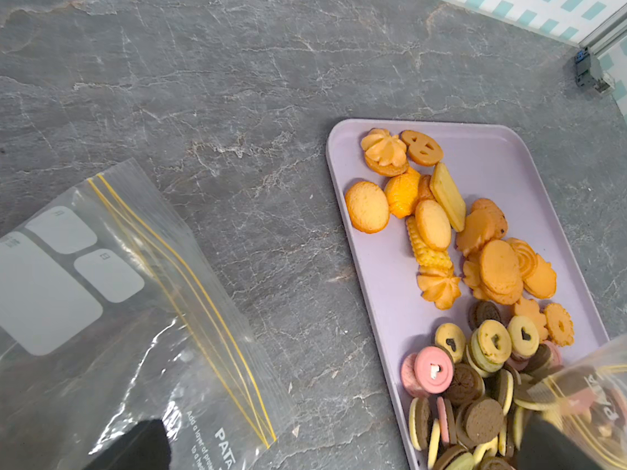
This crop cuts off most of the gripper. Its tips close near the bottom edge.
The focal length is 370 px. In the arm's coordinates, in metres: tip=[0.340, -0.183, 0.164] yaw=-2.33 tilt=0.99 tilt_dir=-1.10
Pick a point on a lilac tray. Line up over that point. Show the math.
Lilac tray: pixel (488, 159)
Going straight down, the gripper lands at: (229, 430)
Gap right in the image ≈ 0.256 m
Gap up in the image ≈ 0.251 m
Image right, in the arm's axes = (cos(yaw), sin(yaw)) = (cos(-2.33), sin(-2.33)) = (-0.688, -0.725)
Image up, in the arm's axes = (-sin(yaw), cos(yaw)) = (0.725, -0.688)
Move = gap right · image right + gap up · image up = 0.256 · (-0.688, -0.725) + 0.251 · (0.725, -0.688) = (0.006, -0.358) m
Goal = tip + move = (0.340, -0.183) + (0.006, -0.358) = (0.346, -0.541) m
Distance to move = √(0.006² + (-0.358)²) = 0.358 m
Lined up to begin with (within 0.02 m)? 0.358 ≥ 0.02, so no
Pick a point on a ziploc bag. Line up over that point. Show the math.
Ziploc bag: pixel (85, 333)
Going straight down, the gripper lands at: (229, 430)
Gap right in the image ≈ -0.071 m
Gap up in the image ≈ 0.034 m
Image right, in the arm's axes = (cos(yaw), sin(yaw)) = (cos(-2.33), sin(-2.33)) = (-0.688, -0.725)
Image up, in the arm's axes = (-sin(yaw), cos(yaw)) = (0.725, -0.688)
Move = gap right · image right + gap up · image up = -0.071 · (-0.688, -0.725) + 0.034 · (0.725, -0.688) = (0.073, 0.028) m
Goal = tip + move = (0.340, -0.183) + (0.073, 0.028) = (0.413, -0.155) m
Distance to move = √(0.073² + 0.028²) = 0.078 m
Lined up to begin with (within 0.02 m)? 0.078 ≥ 0.02, so no
